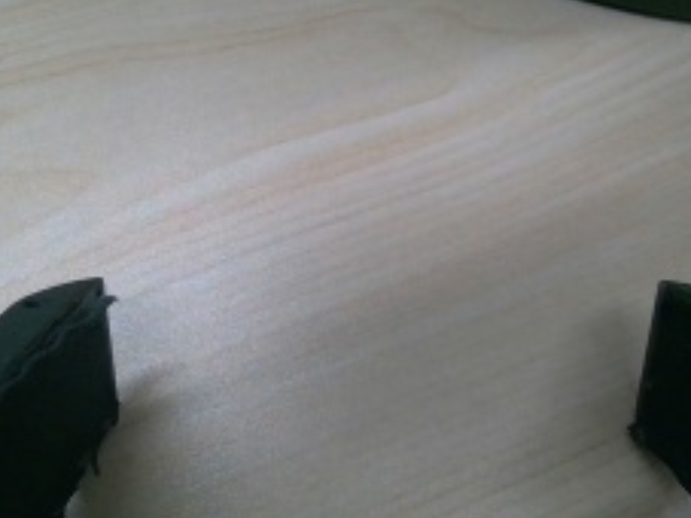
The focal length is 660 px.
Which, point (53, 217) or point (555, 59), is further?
point (555, 59)

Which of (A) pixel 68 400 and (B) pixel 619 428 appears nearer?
(A) pixel 68 400

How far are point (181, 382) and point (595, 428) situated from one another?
7.1cm

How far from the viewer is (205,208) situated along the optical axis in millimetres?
132

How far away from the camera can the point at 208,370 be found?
0.115m

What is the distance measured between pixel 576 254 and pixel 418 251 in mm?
30

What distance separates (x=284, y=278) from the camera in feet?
0.408

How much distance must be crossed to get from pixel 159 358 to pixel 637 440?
8.3 centimetres

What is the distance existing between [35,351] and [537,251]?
92mm

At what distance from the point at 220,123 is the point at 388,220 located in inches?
1.69

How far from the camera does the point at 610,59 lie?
154 mm

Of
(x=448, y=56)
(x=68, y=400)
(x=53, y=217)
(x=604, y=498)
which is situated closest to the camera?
(x=68, y=400)

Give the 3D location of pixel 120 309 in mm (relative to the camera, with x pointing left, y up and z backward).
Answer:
(42, -9, -121)

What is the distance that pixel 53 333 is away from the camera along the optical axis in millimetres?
78

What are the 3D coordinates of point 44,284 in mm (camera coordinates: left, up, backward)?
(57, -5, -122)

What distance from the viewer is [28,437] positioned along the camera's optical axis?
0.069m

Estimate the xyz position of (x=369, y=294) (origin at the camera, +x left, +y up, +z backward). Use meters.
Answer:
(-0.004, -0.007, -0.123)

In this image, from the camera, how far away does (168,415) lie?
0.364ft

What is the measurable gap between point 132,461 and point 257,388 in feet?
0.078

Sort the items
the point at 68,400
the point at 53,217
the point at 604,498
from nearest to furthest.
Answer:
the point at 68,400 < the point at 604,498 < the point at 53,217

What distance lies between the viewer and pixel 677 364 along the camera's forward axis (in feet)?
0.288

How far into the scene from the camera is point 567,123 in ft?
0.474

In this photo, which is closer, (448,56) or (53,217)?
(53,217)
